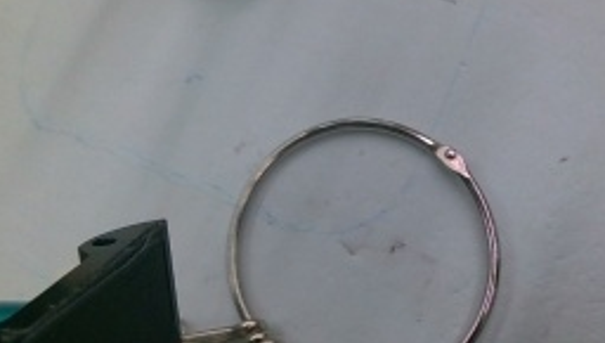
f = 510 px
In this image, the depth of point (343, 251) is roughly 15.8 cm.
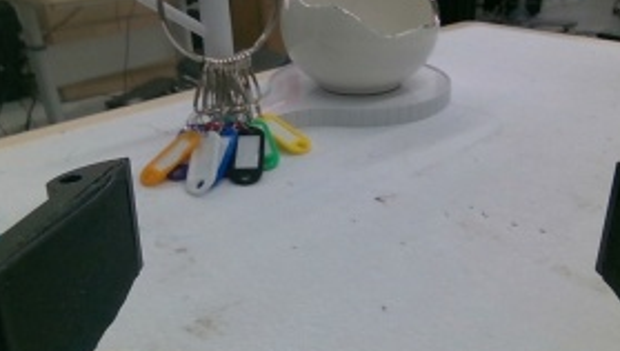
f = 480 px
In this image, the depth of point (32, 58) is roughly 158.1 cm.
